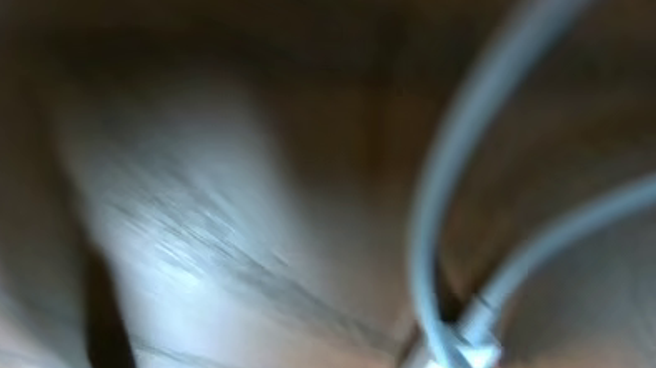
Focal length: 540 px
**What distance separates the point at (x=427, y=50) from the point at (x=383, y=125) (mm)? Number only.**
11

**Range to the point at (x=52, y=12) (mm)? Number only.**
63

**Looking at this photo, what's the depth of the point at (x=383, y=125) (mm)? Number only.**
75

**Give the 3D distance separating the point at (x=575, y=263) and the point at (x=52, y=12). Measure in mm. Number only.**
86

